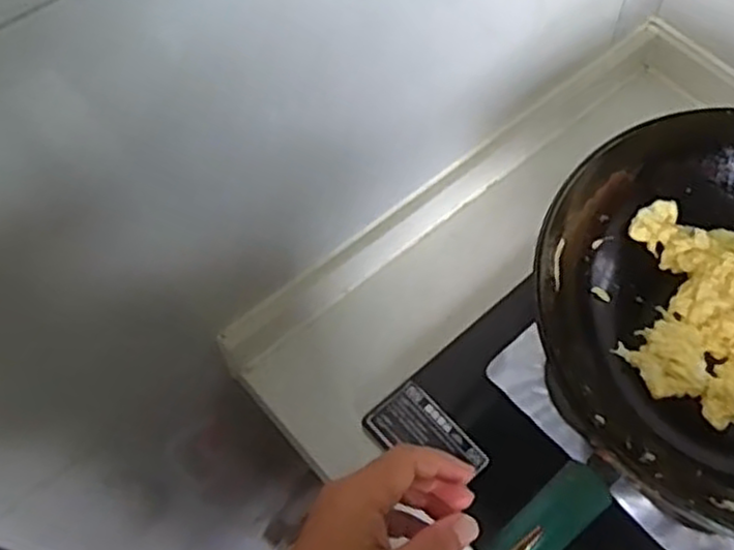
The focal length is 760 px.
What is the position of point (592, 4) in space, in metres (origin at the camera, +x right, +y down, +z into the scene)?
(0.238, -0.285, 0.776)

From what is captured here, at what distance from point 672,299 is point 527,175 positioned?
289mm

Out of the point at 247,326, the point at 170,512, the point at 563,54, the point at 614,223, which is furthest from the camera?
the point at 170,512

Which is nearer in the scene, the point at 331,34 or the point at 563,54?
the point at 331,34

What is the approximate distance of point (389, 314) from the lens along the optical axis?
0.808m

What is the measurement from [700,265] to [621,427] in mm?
179

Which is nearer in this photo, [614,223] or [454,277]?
[614,223]

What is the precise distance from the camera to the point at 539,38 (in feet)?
2.450

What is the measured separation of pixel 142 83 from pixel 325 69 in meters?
0.156

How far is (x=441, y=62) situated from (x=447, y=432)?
1.107ft

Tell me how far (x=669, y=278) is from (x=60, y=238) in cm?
51.2

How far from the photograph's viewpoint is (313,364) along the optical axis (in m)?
0.763

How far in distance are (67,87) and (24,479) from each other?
398mm

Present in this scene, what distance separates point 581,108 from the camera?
931 millimetres

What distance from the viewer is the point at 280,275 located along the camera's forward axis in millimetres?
729

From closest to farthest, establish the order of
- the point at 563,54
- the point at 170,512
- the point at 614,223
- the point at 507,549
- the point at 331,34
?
1. the point at 507,549
2. the point at 331,34
3. the point at 614,223
4. the point at 563,54
5. the point at 170,512

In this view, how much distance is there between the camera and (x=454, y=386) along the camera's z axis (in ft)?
2.567

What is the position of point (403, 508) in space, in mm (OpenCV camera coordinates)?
(24, 147, 486)

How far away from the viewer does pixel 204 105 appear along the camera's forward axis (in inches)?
19.41

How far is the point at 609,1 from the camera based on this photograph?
0.804 meters

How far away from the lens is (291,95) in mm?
551

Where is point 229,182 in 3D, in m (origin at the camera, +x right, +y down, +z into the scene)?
(-0.100, -0.069, 0.575)

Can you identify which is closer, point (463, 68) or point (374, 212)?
point (463, 68)
